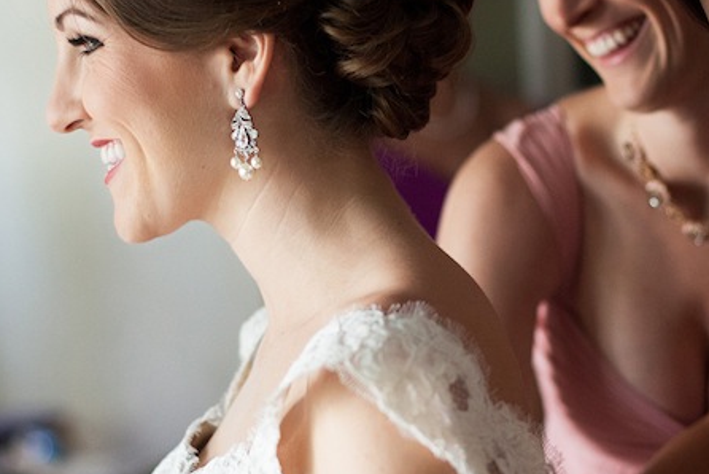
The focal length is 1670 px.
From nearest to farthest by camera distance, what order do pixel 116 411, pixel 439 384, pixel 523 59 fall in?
pixel 439 384, pixel 523 59, pixel 116 411

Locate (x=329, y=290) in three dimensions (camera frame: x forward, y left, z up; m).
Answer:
(1.31, 0.02, -0.04)

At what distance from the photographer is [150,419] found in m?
6.47

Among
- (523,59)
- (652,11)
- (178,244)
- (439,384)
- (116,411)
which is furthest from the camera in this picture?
(116,411)

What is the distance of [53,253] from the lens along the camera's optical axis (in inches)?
293

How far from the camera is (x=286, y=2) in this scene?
131cm

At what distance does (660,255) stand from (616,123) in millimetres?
174

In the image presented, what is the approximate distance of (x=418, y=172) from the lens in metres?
2.95

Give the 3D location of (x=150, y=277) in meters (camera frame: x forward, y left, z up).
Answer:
(6.29, 0.77, -0.15)

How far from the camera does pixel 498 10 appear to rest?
2911 millimetres

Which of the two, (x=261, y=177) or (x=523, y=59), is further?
(x=523, y=59)

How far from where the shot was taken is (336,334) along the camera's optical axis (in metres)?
1.20

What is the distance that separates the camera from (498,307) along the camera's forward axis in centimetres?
181

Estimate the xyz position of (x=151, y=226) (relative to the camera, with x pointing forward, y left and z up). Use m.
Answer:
(1.37, 0.16, 0.01)

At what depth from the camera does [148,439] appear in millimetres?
6531

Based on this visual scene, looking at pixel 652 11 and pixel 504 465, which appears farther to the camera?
pixel 652 11

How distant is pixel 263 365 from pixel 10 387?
6.84 m

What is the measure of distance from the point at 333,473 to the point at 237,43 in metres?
0.36

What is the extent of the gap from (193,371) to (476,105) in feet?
9.71

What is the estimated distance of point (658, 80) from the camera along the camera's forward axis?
5.85ft

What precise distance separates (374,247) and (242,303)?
11.0 ft

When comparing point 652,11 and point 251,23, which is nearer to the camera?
point 251,23

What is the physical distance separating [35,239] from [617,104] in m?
5.99
